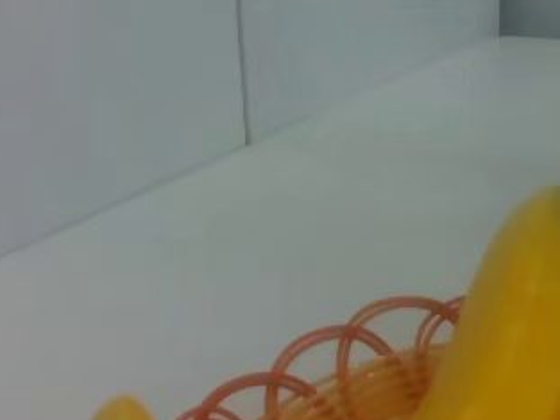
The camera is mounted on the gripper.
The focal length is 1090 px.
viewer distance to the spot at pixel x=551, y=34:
95 cm
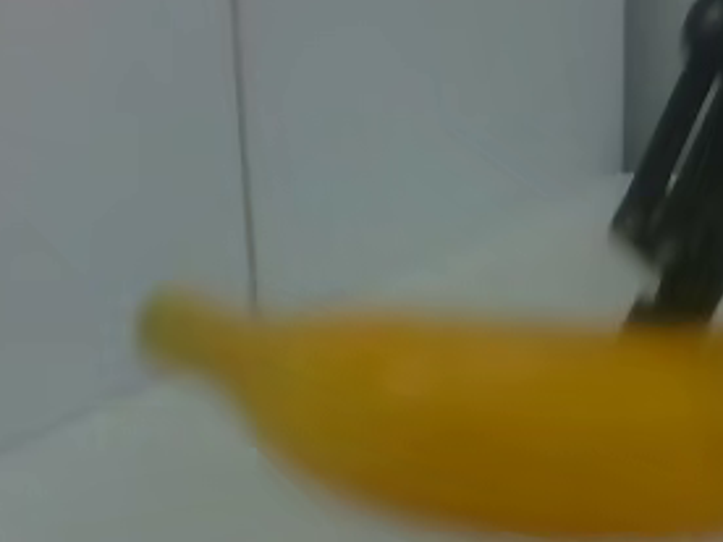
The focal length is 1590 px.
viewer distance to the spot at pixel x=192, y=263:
64 cm
